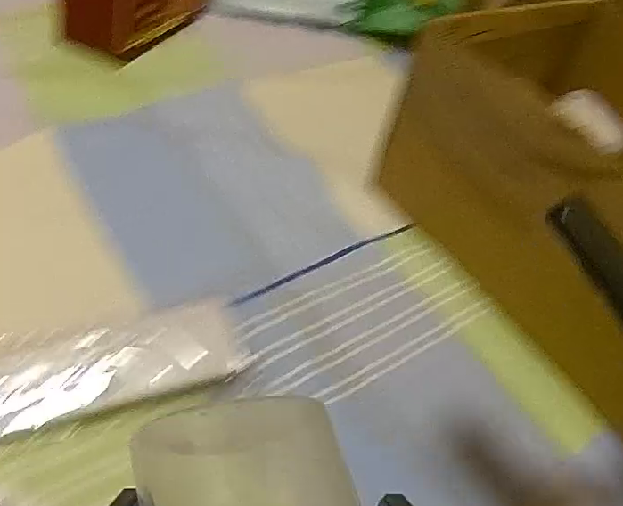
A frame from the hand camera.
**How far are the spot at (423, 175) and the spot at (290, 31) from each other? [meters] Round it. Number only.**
0.23

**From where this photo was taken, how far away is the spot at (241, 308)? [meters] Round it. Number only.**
0.35

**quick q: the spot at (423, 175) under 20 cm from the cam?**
no

